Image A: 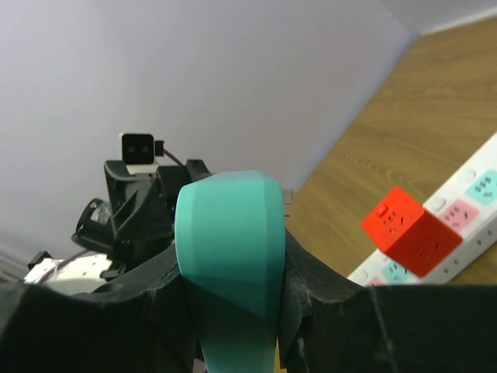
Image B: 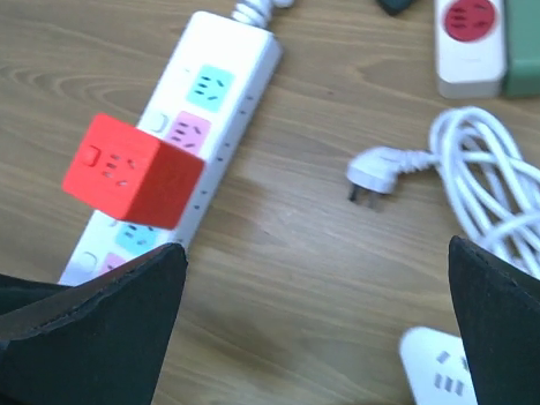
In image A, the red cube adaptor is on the right.
